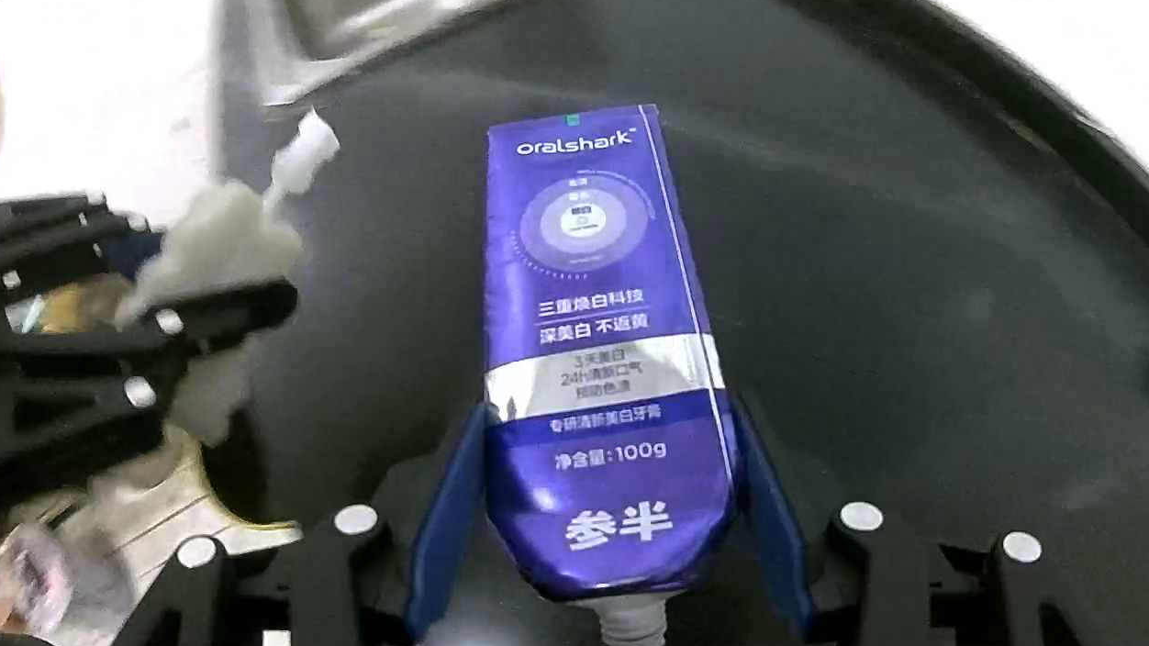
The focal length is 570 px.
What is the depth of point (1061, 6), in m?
0.247
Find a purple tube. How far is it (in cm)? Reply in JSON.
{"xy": [614, 473], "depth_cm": 10.4}
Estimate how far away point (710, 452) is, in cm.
10.4
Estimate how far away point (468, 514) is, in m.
0.096
